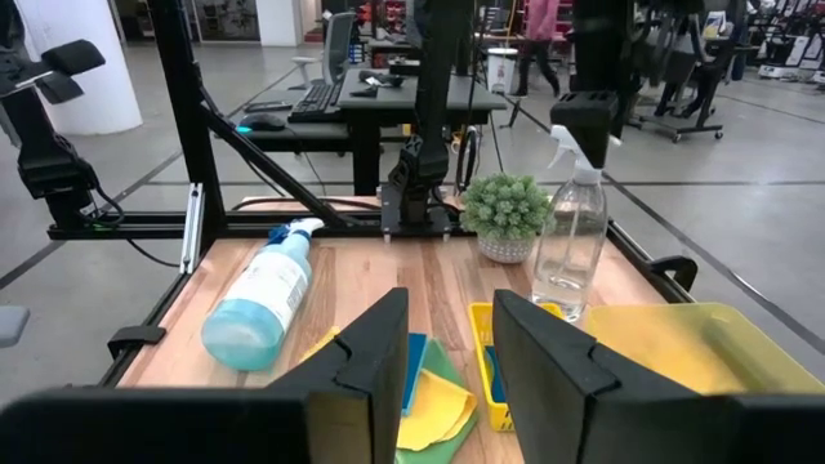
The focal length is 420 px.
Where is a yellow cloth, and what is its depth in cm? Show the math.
Location: (442, 407)
Edge pixels: (411, 408), (458, 431)
Size in the image = sqrt((458 - 411)^2 + (431 - 408)^2) = 52 px
Physical size ≈ 5.4 cm
Distance from the camera = focal length * physical size / size in the image = 420 * 5.4 / 52 = 43.6 cm
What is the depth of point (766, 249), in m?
2.48
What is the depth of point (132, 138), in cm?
388.5
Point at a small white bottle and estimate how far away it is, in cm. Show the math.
Location: (250, 317)
Edge pixels: (240, 277), (299, 304)
Size in the image = sqrt((299 - 240)^2 + (304 - 277)^2) = 65 px
Physical size ≈ 7.8 cm
Distance from the camera = focal length * physical size / size in the image = 420 * 7.8 / 65 = 50.4 cm
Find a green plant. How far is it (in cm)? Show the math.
Location: (505, 201)
Edge pixels: (502, 237), (507, 174)
Size in the image = sqrt((507 - 502)^2 + (237 - 174)^2) = 63 px
Physical size ≈ 10.2 cm
Distance from the camera = focal length * physical size / size in the image = 420 * 10.2 / 63 = 68.0 cm
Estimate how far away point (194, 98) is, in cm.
63.9
